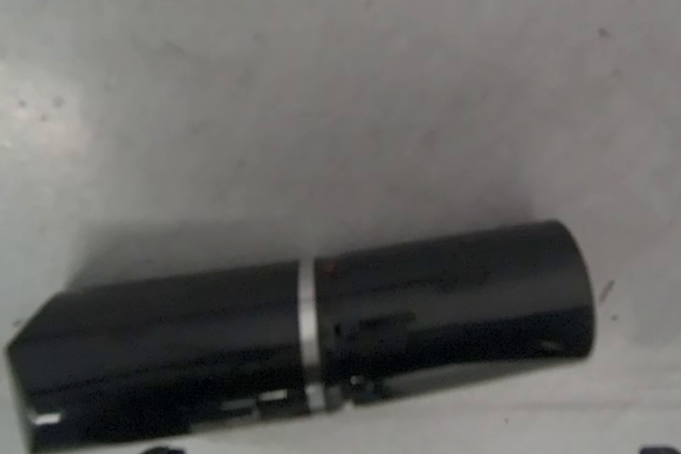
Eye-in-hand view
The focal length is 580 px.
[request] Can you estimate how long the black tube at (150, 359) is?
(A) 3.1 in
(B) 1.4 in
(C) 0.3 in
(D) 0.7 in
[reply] A
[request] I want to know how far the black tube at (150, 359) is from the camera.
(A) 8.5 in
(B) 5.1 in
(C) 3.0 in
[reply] C
